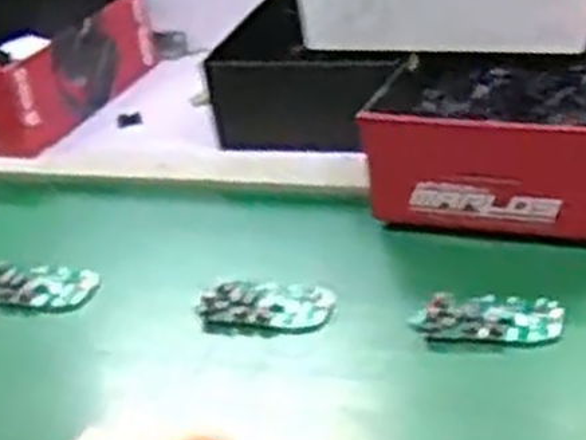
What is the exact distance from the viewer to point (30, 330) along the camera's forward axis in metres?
0.794

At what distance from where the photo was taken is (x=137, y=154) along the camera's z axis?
1005 millimetres

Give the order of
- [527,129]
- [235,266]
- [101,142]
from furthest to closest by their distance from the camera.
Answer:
1. [101,142]
2. [235,266]
3. [527,129]

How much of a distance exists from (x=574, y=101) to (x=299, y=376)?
315mm

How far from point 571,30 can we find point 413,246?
8.56 inches

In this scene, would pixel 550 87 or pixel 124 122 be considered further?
pixel 124 122

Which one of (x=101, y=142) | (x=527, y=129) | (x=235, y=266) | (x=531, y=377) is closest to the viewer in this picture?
(x=531, y=377)

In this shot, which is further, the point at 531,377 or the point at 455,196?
the point at 455,196

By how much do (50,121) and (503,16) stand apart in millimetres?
459

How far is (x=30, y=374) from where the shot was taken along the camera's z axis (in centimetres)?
75.4

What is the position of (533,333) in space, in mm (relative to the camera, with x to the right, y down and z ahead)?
(157, 75, 686)

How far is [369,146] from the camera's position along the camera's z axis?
80.1 cm

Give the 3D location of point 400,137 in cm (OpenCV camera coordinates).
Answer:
(8.0, -6.1, 78.8)

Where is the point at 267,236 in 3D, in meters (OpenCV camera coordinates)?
(-0.019, 0.013, 0.849)

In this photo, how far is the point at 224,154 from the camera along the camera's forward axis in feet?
3.148

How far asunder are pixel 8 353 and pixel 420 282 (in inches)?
11.48

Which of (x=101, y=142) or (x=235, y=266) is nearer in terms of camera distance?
(x=235, y=266)

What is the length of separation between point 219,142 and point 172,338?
0.284 metres

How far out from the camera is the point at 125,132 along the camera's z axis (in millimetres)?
1061

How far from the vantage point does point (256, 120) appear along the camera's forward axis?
974 millimetres

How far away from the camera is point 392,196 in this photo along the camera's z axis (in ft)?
2.661

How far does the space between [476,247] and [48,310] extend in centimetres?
31.7

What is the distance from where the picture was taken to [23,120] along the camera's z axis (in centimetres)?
102.9
